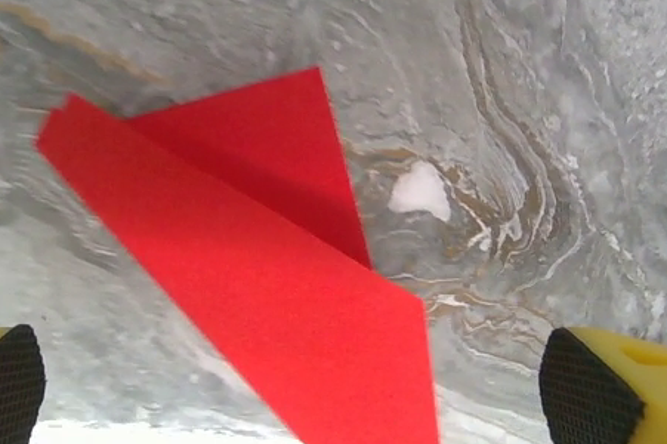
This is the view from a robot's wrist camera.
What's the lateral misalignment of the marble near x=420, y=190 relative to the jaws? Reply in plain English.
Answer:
Probably 4.2 cm to the right.
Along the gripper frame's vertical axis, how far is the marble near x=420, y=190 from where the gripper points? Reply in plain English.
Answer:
The up/down offset of the marble near x=420, y=190 from the tool axis, in the end effector's frame, is 2.2 cm down.
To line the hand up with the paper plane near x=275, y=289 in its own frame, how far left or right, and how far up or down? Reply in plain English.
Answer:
The gripper should go 0.4 cm to the left and 3.9 cm down.
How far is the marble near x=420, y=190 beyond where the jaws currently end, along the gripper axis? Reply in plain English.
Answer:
The marble near x=420, y=190: 9.3 cm.
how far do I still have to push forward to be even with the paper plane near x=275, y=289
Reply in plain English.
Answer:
Close to 6.4 cm.
